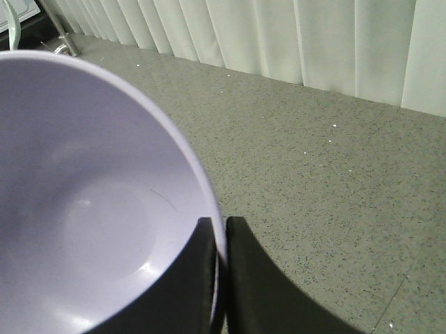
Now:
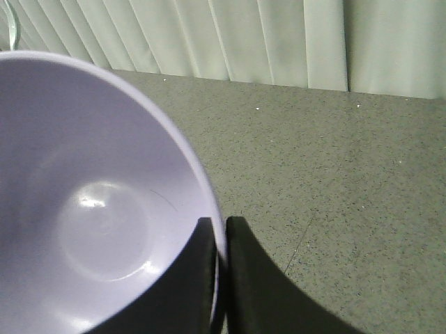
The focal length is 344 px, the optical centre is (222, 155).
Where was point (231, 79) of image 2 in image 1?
[305, 84]
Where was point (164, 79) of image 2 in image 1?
[228, 75]
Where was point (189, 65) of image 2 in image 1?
[257, 63]
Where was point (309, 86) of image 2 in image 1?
[402, 105]
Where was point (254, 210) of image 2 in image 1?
[323, 259]
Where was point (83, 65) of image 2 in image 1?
moved
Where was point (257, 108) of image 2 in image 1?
[334, 124]
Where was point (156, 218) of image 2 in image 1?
moved
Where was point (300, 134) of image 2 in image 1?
[388, 167]
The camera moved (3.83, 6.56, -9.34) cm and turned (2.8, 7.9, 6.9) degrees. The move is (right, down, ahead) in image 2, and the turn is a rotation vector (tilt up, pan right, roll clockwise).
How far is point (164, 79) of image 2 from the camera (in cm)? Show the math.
In image 1: (228, 75)
Lens distortion: small
Corrected for the turn = (228, 75) rotated by (-2.8, -7.9, -6.9) degrees = (172, 95)
Disparity in y = 95 − 79 = 16 px
Pixels from centre = 95 − 155 = -60 px
Depth = (focal length × move down − pixels from centre × move ahead) / disparity = (344 × 6.56 − (-60) × (-9.34)) / 16 = (2256.64 − 560.4) / 16 = 1696.24 / 16 = 106.0 cm
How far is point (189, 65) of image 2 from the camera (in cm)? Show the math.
In image 1: (257, 63)
Lens distortion: small
Corrected for the turn = (257, 63) rotated by (-2.8, -7.9, -6.9) degrees = (199, 80)
Disparity in y = 80 − 65 = 15 px
Pixels from centre = 80 − 155 = -75 px
Depth = (focal length × move down − pixels from centre × move ahead) / disparity = (344 × 6.56 − (-75) × (-9.34)) / 15 = (2256.64 − 700.5) / 15 = 1556.14 / 15 = 103.7 cm
